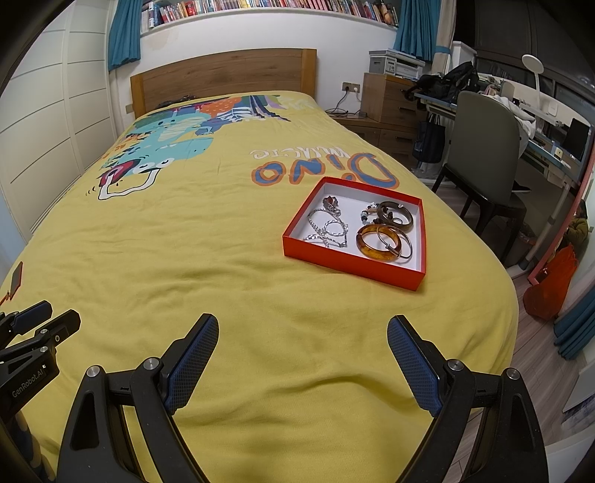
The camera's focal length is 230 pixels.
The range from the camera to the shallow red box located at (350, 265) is 0.30 metres.
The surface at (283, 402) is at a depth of 0.17 metres.
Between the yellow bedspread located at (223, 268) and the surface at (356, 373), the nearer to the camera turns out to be the surface at (356, 373).
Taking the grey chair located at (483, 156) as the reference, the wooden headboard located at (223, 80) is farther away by 0.66 metres.
